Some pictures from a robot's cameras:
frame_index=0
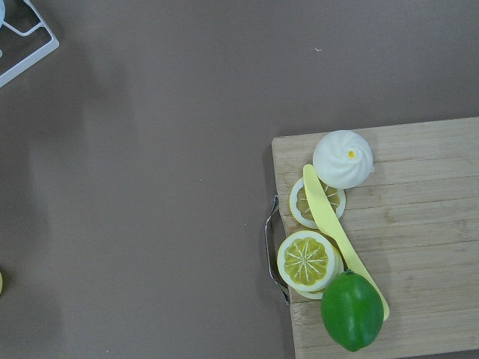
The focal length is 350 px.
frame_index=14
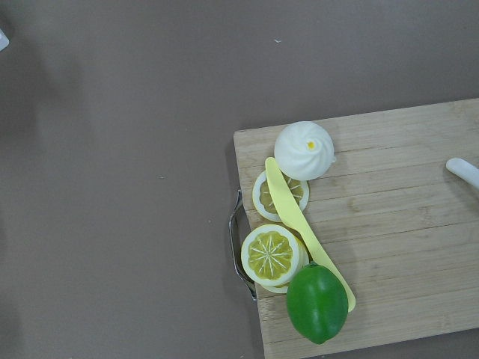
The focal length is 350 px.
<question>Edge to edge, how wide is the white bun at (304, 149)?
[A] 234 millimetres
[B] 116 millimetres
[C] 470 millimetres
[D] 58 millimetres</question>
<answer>[D]</answer>
